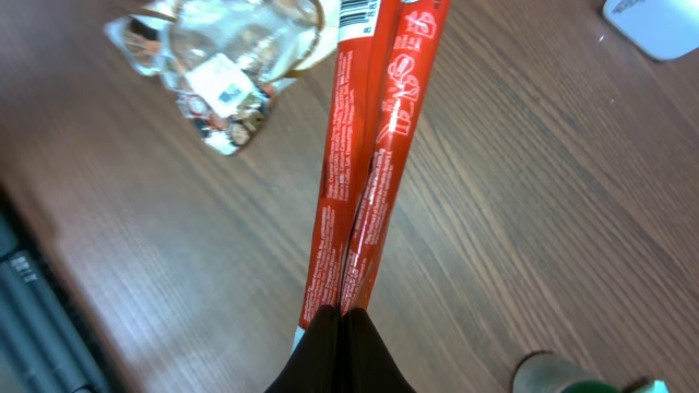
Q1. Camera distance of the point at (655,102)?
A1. Depth: 35.0 cm.

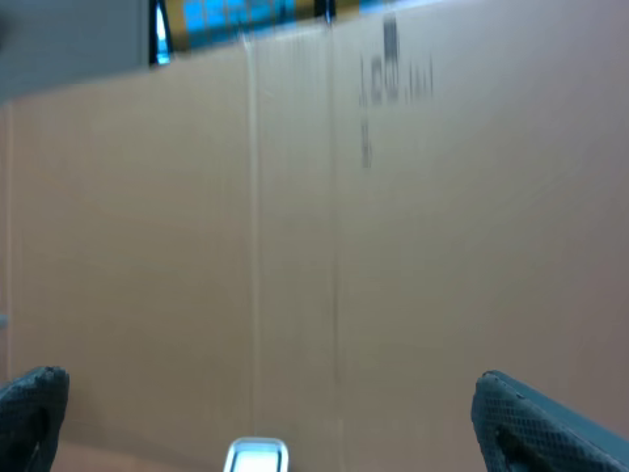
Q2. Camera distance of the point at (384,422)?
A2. Depth: 65.2 cm.

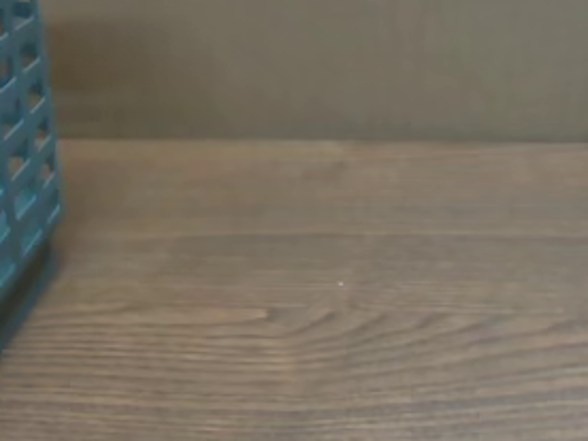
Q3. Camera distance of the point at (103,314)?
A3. Depth: 41.8 cm.

